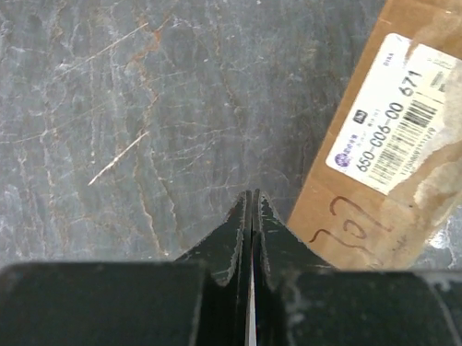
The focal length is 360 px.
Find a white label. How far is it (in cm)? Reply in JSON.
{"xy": [394, 119], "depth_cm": 16.4}
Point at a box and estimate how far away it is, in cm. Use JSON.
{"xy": [449, 80], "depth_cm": 14.7}
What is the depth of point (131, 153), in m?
0.299
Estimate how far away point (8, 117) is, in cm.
30.3
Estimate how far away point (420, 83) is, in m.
0.152
